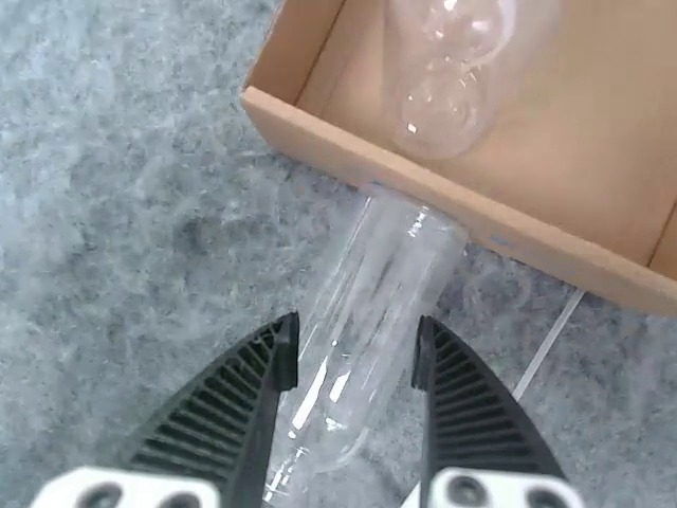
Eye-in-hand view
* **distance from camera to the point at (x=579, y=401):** 0.179 m
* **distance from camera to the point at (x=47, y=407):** 0.189 m
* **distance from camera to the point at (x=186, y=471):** 0.077 m
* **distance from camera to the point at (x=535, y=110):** 0.192 m
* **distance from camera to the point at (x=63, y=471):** 0.186 m
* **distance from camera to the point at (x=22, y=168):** 0.201 m
